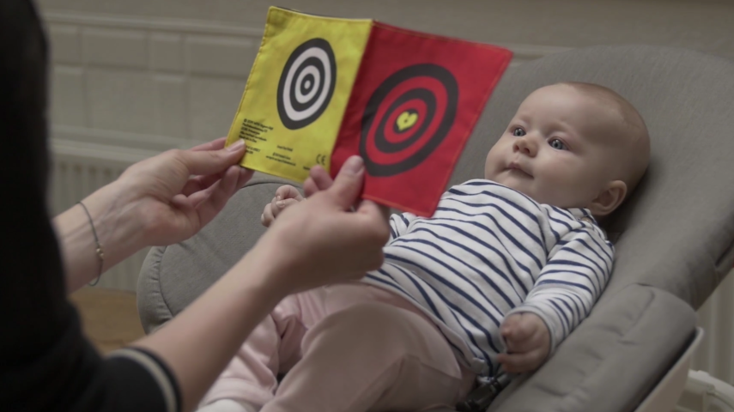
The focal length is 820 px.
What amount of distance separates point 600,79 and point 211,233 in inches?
26.3

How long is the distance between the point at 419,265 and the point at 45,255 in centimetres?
59

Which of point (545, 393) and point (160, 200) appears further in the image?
point (160, 200)

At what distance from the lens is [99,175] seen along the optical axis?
2288 millimetres

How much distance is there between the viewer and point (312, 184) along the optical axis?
852 millimetres

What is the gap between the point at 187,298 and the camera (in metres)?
1.24

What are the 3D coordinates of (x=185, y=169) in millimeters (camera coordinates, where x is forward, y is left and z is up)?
(1030, 228, 46)

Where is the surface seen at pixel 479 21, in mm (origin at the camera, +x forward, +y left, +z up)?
(1865, -257, 421)

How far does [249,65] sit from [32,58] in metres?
1.58

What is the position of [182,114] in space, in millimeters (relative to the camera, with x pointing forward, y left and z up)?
(2210, 498, 247)

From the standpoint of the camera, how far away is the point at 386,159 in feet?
2.82

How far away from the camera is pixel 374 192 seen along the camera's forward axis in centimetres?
85

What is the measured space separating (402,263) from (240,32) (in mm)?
1177

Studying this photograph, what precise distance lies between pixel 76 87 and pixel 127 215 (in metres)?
1.48

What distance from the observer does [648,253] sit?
986 mm

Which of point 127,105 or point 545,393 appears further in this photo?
point 127,105

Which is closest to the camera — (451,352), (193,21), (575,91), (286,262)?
(286,262)

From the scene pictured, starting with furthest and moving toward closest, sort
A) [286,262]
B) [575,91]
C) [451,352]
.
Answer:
[575,91], [451,352], [286,262]

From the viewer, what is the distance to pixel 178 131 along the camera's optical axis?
7.32ft

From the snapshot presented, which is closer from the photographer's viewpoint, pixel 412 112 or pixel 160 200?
pixel 412 112

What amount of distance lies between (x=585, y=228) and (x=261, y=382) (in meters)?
0.47

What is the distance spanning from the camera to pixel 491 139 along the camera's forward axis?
134 cm

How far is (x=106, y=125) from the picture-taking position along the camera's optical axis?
2.34 metres
